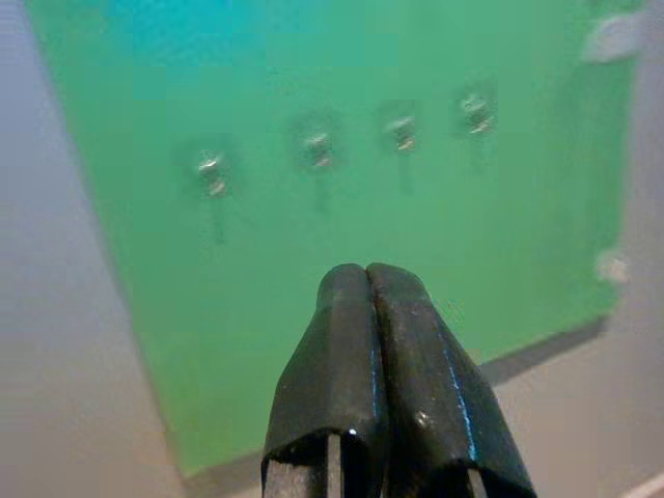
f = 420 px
> The hooks at pixel (320,148) — depth?
Approximately 0.382 m
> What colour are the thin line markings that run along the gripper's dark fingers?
Blue
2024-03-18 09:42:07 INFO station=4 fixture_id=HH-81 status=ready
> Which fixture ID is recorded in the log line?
The fixture ID recorded is HH-81.
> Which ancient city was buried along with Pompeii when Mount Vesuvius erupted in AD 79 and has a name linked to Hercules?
Herculaneum was buried along with Pompeii in that eruption.
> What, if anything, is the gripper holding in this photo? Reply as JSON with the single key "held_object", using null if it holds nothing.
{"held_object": null}
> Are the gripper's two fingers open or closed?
Closed together
